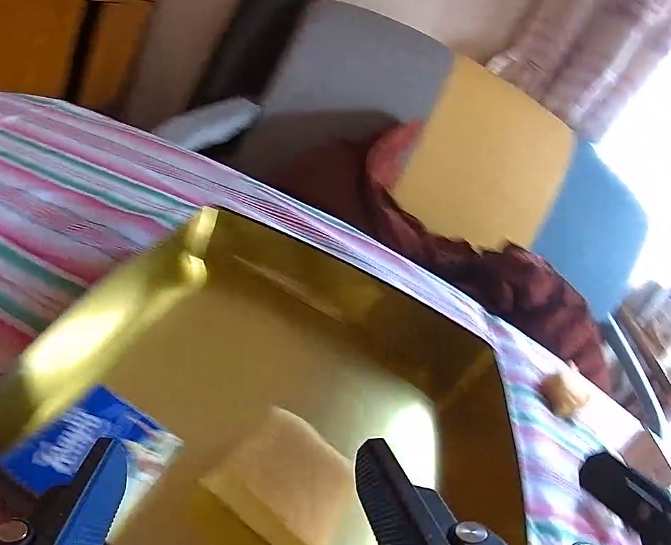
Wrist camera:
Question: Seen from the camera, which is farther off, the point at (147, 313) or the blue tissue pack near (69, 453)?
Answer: the point at (147, 313)

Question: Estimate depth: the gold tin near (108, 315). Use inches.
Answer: 8.9 inches

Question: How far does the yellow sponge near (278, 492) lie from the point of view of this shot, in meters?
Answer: 0.181 meters

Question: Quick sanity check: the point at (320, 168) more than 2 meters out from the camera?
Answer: nope

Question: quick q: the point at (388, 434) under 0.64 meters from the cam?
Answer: yep

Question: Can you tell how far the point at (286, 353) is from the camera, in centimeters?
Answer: 31.5 centimeters

